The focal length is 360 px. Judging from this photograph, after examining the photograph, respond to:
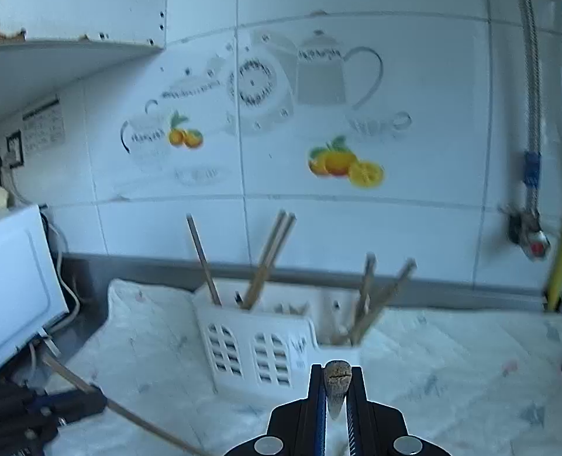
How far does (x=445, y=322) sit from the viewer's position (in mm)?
433

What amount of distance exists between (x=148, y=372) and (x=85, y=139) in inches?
17.41

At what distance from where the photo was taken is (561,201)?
362 mm

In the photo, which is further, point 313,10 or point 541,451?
point 313,10

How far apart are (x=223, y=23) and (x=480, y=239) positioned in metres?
0.468

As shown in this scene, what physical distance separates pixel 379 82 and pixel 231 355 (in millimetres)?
377

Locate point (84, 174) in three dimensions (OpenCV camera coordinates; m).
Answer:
(-0.390, -0.118, 0.634)

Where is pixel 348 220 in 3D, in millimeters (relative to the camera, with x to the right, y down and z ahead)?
(91, -10, 484)

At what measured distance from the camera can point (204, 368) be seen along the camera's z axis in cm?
49.0

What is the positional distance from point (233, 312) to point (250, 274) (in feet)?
0.563

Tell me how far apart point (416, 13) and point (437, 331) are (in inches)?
16.70

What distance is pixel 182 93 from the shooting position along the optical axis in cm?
51.2

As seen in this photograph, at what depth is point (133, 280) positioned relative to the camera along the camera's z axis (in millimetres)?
640

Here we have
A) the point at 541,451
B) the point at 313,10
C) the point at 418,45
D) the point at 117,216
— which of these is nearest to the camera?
the point at 541,451

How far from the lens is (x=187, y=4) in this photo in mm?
464

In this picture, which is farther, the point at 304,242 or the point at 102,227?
the point at 102,227

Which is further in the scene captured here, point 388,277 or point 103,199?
point 103,199

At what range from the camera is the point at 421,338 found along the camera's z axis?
450 millimetres

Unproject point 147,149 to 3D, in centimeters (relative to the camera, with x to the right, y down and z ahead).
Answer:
(-22.4, -13.6, 56.3)

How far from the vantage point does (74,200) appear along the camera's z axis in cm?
66.7

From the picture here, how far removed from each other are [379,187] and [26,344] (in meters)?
0.695

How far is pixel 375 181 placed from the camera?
1.492ft

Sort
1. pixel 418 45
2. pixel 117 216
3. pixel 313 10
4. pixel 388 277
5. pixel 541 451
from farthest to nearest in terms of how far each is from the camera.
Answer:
pixel 117 216, pixel 388 277, pixel 313 10, pixel 418 45, pixel 541 451
